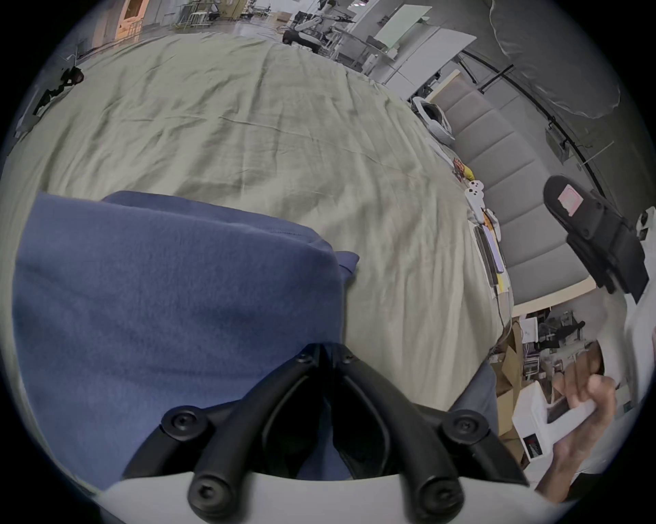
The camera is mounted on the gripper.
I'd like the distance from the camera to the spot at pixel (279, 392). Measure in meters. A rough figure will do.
~0.06 m.
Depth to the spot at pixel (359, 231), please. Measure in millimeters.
~180 mm.
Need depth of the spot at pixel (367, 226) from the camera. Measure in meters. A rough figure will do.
~0.19 m.
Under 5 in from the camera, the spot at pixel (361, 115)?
No.
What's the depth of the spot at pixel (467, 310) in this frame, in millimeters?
~254 mm.
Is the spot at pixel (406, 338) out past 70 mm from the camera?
Yes.
